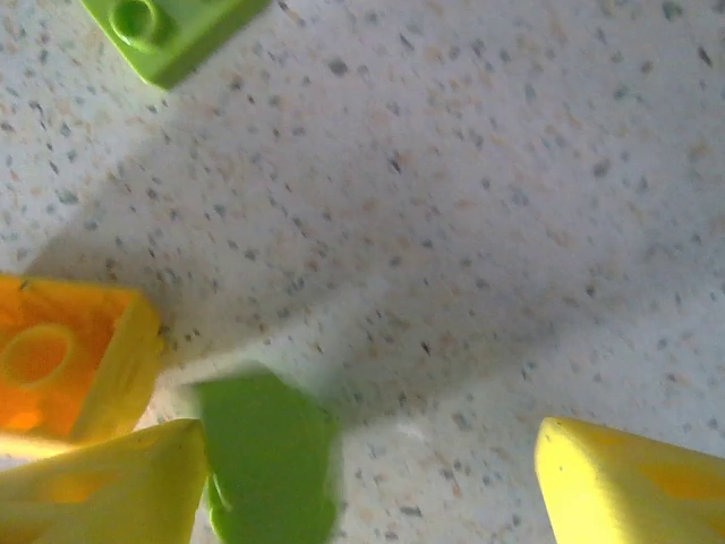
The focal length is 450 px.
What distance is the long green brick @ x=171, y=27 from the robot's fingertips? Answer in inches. 4 inches away.
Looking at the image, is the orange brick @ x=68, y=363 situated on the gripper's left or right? Pretty sure it's left.
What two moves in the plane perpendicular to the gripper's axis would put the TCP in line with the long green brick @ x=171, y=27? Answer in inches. Move 2 inches left and 3 inches up.
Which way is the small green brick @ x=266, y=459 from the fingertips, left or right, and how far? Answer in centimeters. 2 centimeters left.
